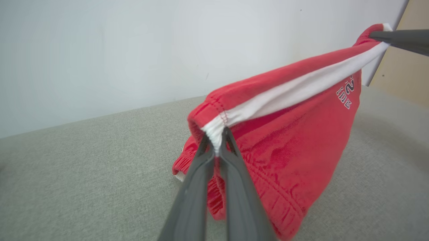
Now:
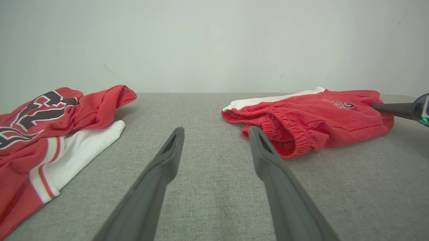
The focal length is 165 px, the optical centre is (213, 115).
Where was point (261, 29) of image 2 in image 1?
[171, 29]
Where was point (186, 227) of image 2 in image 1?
out of view
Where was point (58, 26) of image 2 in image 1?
out of view
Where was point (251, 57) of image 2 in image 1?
[168, 60]
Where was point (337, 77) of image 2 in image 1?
[256, 69]
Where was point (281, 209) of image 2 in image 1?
on the gripper
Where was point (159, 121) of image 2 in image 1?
[34, 183]
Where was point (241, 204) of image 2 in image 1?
out of view
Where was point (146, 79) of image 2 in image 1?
[33, 110]
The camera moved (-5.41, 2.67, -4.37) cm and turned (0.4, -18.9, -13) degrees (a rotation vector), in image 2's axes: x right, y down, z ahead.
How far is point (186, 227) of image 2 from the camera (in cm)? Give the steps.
In image 1: out of view, so can't triangulate
Depth ≈ 13.8 cm
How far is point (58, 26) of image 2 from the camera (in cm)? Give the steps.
In image 1: out of view, so can't triangulate
Depth ≈ 43.2 cm
